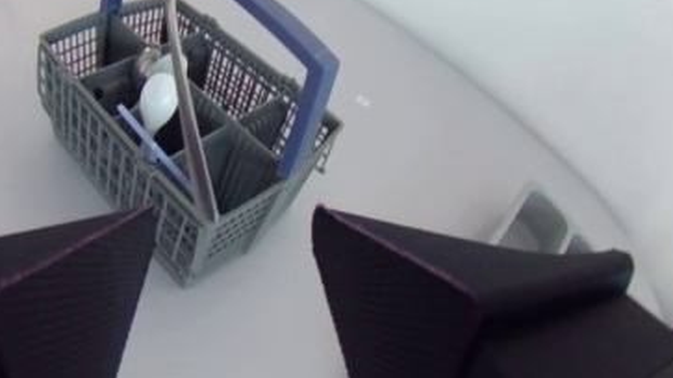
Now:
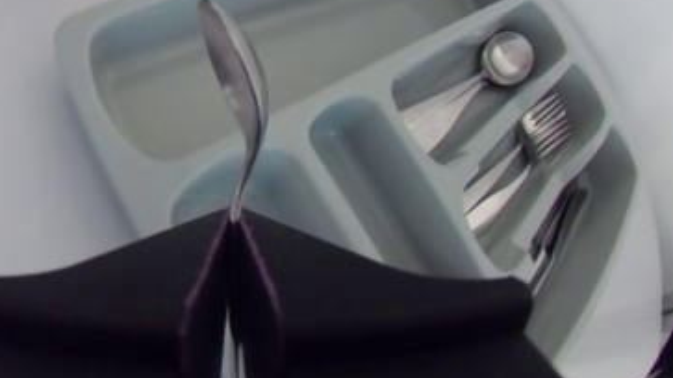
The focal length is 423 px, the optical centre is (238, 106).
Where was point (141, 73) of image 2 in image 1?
out of view
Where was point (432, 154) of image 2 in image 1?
hidden
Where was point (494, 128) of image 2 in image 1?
hidden
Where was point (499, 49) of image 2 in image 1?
hidden
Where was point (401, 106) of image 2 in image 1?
hidden
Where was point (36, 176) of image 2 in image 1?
out of view
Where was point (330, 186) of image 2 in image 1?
out of view
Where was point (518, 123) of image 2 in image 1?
hidden
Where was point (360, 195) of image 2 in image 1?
out of view
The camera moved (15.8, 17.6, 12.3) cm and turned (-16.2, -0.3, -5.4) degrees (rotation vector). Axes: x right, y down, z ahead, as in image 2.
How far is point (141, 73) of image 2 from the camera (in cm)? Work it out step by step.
Match in image 1: out of view, so can't triangulate
Estimated depth ≈ 21.2 cm
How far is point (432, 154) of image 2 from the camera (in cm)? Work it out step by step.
Match in image 1: hidden, so can't triangulate
Estimated depth ≈ 24.1 cm
